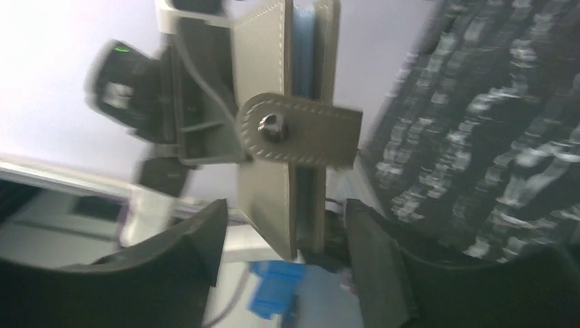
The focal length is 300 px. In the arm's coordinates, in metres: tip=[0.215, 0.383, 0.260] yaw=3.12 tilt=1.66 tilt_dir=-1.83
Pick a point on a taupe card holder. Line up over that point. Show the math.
Taupe card holder: pixel (299, 132)
Where the gripper would land: (286, 205)
Offset right in the picture ≈ 0.049 m
Offset up in the picture ≈ -0.020 m (measured in the arm's xy plane; from this camera angle, the point appears above the landing spot)
Picture right, in the arm's axes = (cos(yaw), sin(yaw)) = (cos(3.12), sin(3.12)) = (-1.000, 0.022)
Picture up, in the arm's axes = (-sin(yaw), cos(yaw)) = (-0.022, -1.000)
Move = offset right × picture right + offset up × picture up = 0.049 × (-1.000, 0.022) + (-0.020) × (-0.022, -1.000) = (-0.049, 0.021) m
New position = tip + move = (0.215, 0.383) + (-0.049, 0.021) = (0.166, 0.404) m
Distance to move = √((-0.049)² + 0.021²) = 0.053 m
Lined up to begin with (within 0.02 m)? 0.053 ≥ 0.02, so no
